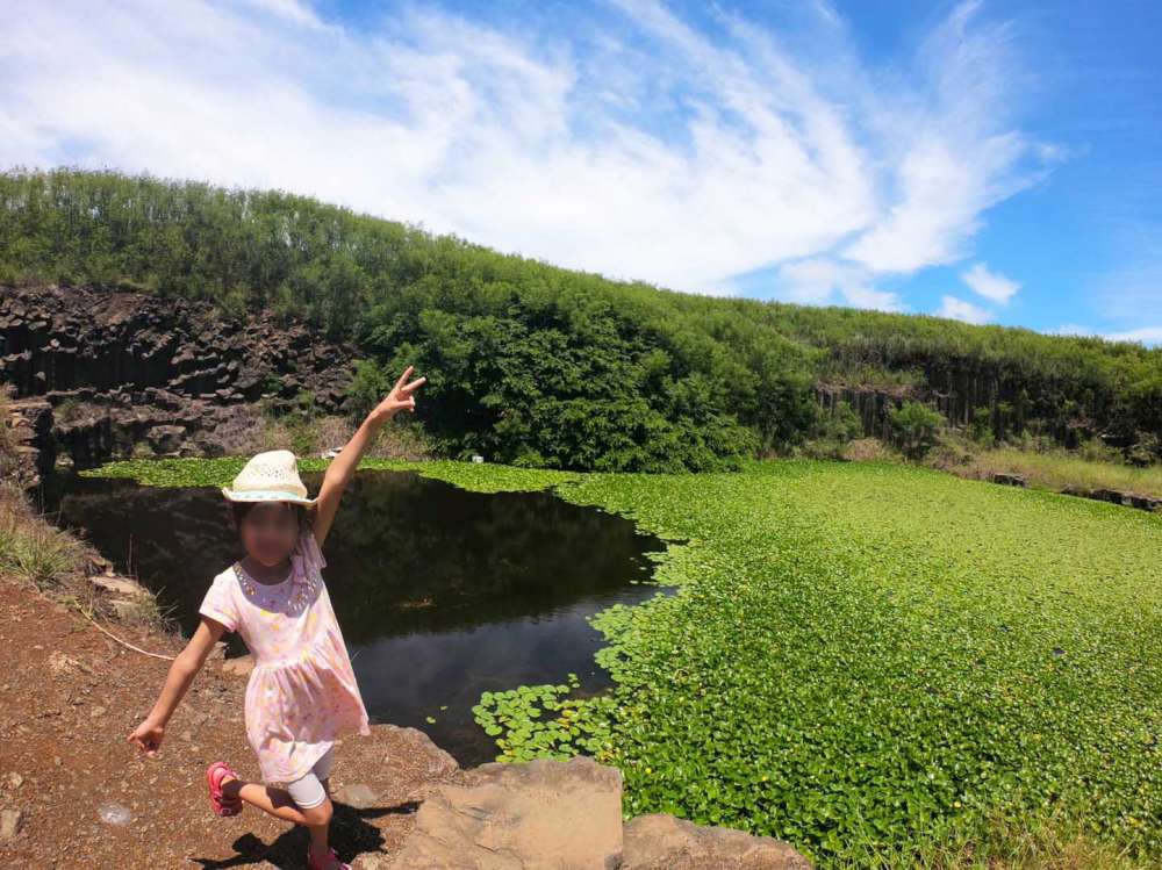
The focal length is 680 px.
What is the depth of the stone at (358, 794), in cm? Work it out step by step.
Endpoints: (333, 795), (378, 797)
Actual span ≈ 21.4 cm
Apparent span = √((378 - 333)² + (797 - 795)²) = 45 px
Depth = focal length · actual span / apparent span = 680 · 21.4 / 45 = 323.4 cm
